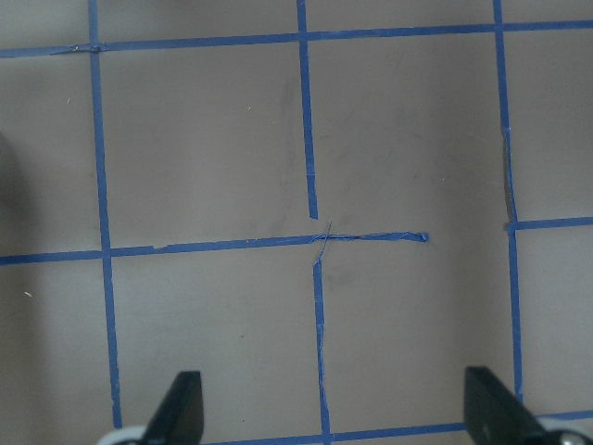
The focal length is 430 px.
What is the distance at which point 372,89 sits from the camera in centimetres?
50.8

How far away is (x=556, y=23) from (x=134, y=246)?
0.57 metres

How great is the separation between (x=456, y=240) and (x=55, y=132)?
48.6 cm

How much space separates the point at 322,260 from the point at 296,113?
176 mm

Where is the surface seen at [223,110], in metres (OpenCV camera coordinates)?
(-0.086, -0.132, 0.501)

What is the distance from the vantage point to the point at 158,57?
0.50 metres

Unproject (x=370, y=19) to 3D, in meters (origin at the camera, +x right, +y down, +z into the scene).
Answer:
(0.085, -0.242, 0.506)

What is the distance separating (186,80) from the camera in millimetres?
498

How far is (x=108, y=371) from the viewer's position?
1.650ft

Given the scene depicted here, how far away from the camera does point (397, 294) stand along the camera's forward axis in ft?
1.69

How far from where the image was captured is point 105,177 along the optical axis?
0.50 m

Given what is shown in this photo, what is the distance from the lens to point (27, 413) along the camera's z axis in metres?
0.50

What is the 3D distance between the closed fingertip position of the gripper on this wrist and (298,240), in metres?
0.35

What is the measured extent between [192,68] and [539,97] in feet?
1.36

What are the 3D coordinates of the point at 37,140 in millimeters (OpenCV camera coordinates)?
(-299, -96, 492)

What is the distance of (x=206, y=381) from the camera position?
508 mm

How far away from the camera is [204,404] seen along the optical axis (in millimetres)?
509

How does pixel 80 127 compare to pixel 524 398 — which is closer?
pixel 80 127

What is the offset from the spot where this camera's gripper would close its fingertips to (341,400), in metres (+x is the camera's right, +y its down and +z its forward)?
(0.040, 0.153, 0.356)

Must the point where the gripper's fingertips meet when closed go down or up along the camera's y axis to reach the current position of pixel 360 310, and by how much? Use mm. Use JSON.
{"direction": "down", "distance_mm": 45}

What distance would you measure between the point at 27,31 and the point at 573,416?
797 mm

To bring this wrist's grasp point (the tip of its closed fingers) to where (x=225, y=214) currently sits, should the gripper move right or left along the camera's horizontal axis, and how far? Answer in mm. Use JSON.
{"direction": "left", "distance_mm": 97}

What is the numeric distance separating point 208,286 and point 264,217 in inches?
4.08
